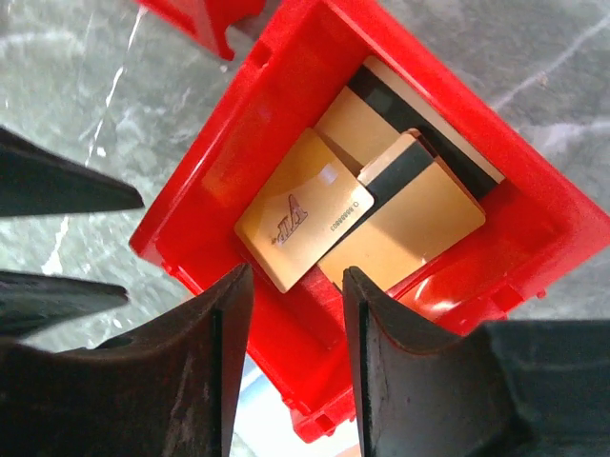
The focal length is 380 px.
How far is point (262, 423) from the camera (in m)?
0.26
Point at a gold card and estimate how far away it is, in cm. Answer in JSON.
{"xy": [310, 202], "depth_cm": 20.3}
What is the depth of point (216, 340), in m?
0.09
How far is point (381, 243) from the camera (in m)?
0.19
